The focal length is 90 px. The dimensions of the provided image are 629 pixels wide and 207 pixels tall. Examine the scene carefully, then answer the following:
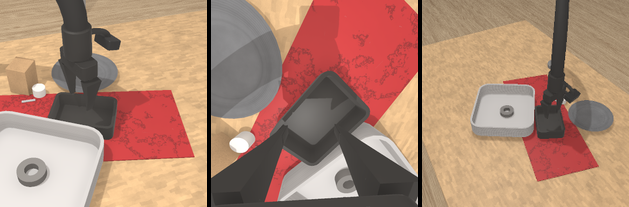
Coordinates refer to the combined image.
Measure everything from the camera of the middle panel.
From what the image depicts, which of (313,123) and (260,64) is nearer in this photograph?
(260,64)

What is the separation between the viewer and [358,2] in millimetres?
161

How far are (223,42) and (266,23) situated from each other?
0.276ft

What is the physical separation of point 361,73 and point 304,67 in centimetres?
11.9

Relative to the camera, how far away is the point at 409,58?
191mm

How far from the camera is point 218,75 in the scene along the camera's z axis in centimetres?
17.3

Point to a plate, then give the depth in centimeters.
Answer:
[238,59], 16.8 centimeters

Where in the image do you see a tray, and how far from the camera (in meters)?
[321,118], 0.209 meters

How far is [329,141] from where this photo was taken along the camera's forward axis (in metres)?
0.200

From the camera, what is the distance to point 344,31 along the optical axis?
6.74 inches

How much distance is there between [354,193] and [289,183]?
0.216 m

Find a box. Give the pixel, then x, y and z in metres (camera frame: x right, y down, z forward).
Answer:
[218, 154], at (-0.184, 0.098, 0.173)

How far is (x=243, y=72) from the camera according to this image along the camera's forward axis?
0.174 metres

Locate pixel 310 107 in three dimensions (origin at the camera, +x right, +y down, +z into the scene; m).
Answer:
(-0.008, 0.008, 0.200)

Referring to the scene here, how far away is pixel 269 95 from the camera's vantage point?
0.583 feet

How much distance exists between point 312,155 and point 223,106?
211mm

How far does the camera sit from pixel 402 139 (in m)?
0.246

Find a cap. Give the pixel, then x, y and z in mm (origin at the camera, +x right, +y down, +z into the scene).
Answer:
(242, 142), at (-148, 80, 187)

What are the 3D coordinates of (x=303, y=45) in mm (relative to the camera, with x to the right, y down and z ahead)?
(-22, -109, 173)

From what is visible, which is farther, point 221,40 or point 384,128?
point 384,128
